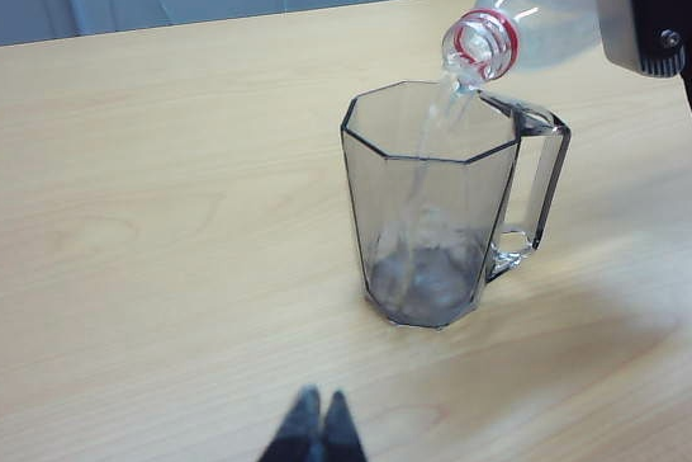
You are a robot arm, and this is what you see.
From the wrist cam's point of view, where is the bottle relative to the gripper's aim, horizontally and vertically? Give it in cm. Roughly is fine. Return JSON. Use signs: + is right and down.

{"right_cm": 8, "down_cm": -2}

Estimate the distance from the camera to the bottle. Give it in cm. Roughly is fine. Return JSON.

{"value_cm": 27}

